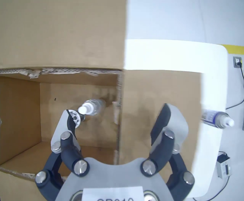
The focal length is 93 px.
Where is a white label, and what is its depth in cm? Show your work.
Pixel: (113, 194)
Endpoints: (82, 193), (143, 193)
Span in the image = 143 - 82 = 61 px
True span: about 3.2 cm
Distance from the camera = focal length * true span / span in the image = 93 * 3.2 / 61 = 4.9 cm
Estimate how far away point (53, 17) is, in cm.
12.7
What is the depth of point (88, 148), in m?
0.309
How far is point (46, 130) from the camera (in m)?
0.321
